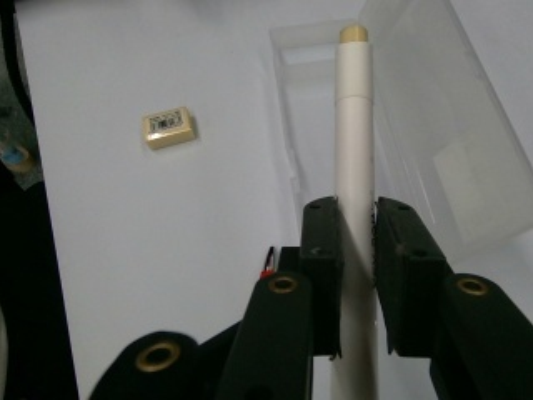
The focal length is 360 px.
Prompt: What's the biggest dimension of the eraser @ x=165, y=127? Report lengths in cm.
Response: 3.3cm.

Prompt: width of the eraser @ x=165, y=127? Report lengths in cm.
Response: 2.3cm.

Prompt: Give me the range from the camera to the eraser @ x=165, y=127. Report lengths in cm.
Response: 25.4cm.

